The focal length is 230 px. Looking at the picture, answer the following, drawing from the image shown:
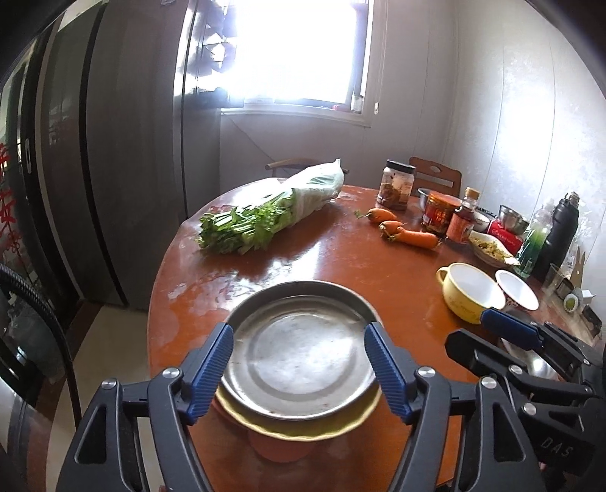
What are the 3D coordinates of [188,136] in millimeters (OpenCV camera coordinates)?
(-451, -514, 752)

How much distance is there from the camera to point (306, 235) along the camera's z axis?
43.0 cm

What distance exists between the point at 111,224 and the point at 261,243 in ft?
3.023

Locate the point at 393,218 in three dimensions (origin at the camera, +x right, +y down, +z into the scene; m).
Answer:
(0.228, -0.114, 0.532)

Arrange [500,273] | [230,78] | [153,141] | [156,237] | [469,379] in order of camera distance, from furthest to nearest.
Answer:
1. [230,78]
2. [156,237]
3. [153,141]
4. [500,273]
5. [469,379]

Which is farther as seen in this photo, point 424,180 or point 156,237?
point 424,180

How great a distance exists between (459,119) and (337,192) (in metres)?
1.415

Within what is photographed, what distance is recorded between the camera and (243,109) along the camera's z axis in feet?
3.694

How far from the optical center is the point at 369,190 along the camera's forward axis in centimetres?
79.2

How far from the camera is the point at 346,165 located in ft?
4.565

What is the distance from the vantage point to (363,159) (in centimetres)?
137.2

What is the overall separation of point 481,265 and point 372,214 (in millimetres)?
300

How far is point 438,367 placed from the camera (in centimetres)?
21.4

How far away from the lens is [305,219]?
49.4 cm

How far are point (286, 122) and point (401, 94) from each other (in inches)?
30.94

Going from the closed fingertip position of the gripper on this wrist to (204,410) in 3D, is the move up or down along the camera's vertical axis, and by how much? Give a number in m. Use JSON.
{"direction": "down", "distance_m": 0.022}

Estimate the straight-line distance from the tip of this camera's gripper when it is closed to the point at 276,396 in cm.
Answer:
7.2

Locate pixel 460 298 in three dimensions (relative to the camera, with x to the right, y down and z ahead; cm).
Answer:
(21.9, 4.7, 26.2)

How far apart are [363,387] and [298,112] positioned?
143.4 centimetres

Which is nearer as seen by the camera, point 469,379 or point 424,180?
point 469,379

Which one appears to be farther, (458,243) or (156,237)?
(156,237)

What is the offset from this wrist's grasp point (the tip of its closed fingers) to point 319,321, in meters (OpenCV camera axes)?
(0.018, 0.019, 0.083)

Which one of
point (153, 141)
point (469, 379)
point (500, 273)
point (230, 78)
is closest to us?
point (469, 379)

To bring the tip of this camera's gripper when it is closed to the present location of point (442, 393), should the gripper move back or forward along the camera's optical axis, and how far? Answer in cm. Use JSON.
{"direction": "back", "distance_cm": 6.9}

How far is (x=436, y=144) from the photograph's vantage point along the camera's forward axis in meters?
1.301

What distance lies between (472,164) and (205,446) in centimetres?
169.2

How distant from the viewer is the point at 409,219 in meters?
0.591
